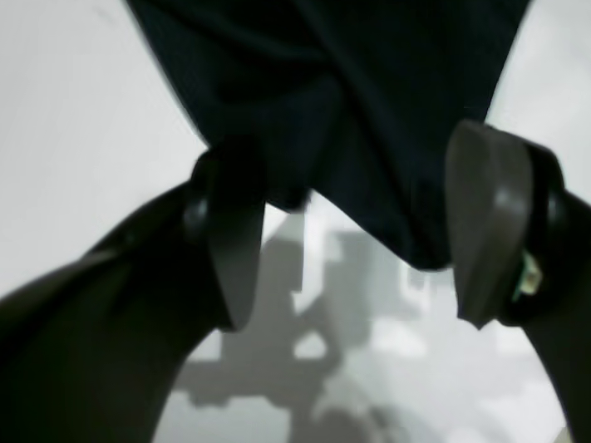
### What is the depth value of the surface at (564, 63) (centimetres)? Number only.
20.5

### Tell me how far into the scene the surface at (389, 242) sits, measured from the camera. In centimetres, please. Number only.
20.8

### Guess how far the surface at (506, 360) is from the lens. In centimetres, please. Number only.
20.7

### Quick one: depth of the surface at (282, 360) (centimetres)? Number only.
21.3

### Is the surface at (57, 71) in excess of 52 cm from the lens? Yes or no?
No

